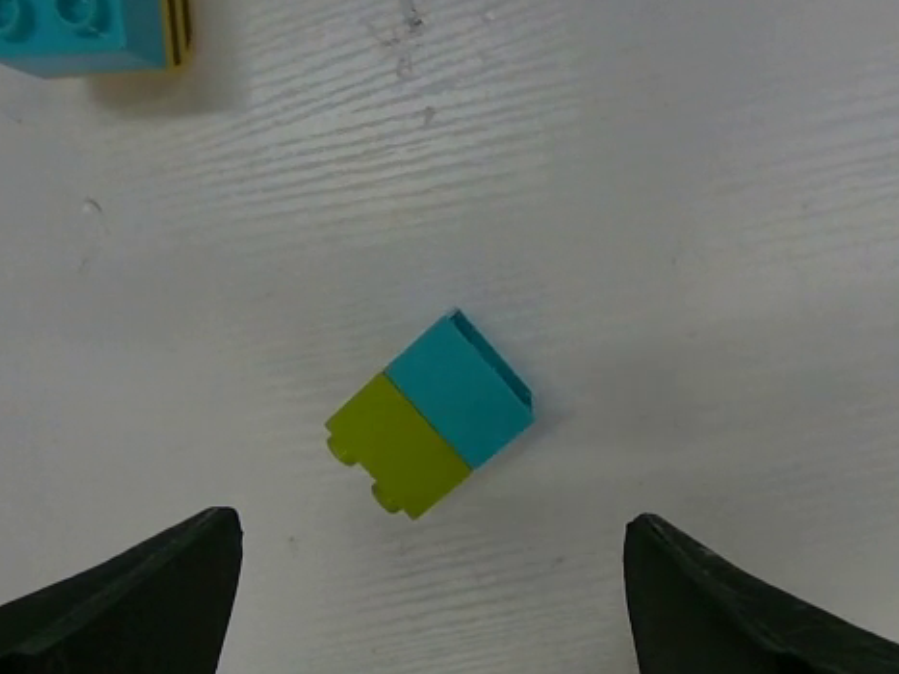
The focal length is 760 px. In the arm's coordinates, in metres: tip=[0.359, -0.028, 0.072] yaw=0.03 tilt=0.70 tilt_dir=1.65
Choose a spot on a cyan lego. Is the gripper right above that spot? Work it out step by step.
Cyan lego: at (49, 22)
Going straight down, the gripper lands at: (436, 495)
Error right in the image ≈ -0.078 m
Error up in the image ≈ 0.100 m
Image right, in the arm's axes = (cos(yaw), sin(yaw)) = (cos(0.03), sin(0.03)) = (1.000, 0.030)
Image up, in the arm's axes = (-sin(yaw), cos(yaw)) = (-0.030, 1.000)
Move = error right × image right + error up × image up = -0.078 × (1.000, 0.030) + 0.100 × (-0.030, 1.000) = (-0.081, 0.098) m
Target = tip + move = (0.359, -0.028) + (-0.081, 0.098) = (0.278, 0.070) m
Distance to move = √((-0.081)² + 0.098²) = 0.127 m
Lined up (within 0.02 m)? 0.127 ≥ 0.02, so no
